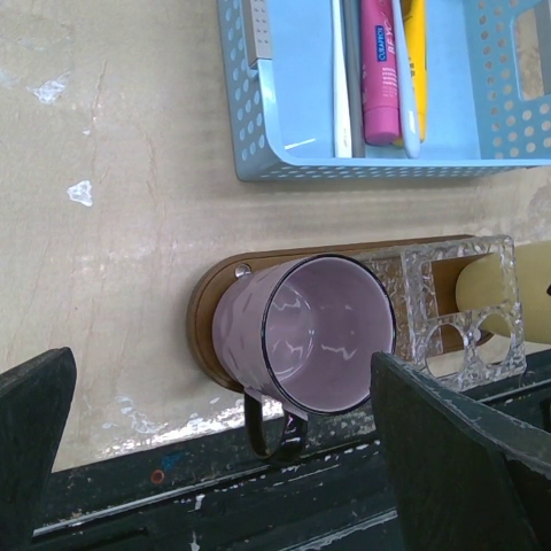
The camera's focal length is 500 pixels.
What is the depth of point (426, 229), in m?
0.46
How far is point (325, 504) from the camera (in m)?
0.40
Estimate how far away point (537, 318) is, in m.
0.35
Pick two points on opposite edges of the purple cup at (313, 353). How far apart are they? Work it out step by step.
Physical span ≈ 8.7 cm
Edge pixels: (279, 265), (336, 413)
Span in pixels = √((336 − 279)² + (413 − 265)²) = 159 px
